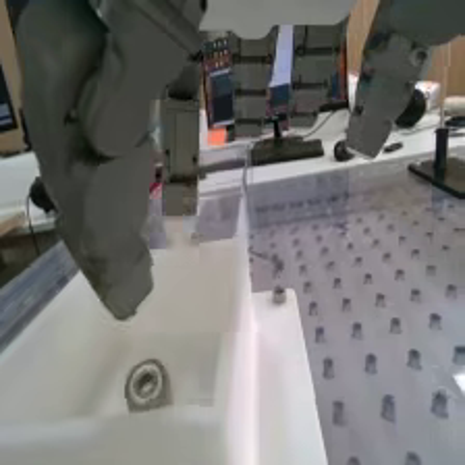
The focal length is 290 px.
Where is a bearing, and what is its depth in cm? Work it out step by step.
Position in the image: (148, 385)
Edge pixels: (125, 385), (169, 385)
Apparent size = 169 − 125 = 44 px
Actual size ≈ 2.5 cm
Distance from the camera = focal length × actual size ÷ apparent size = 290 × 2.5 ÷ 44 = 16.5 cm
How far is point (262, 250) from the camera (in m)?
0.303
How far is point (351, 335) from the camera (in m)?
0.184
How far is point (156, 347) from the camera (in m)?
0.198
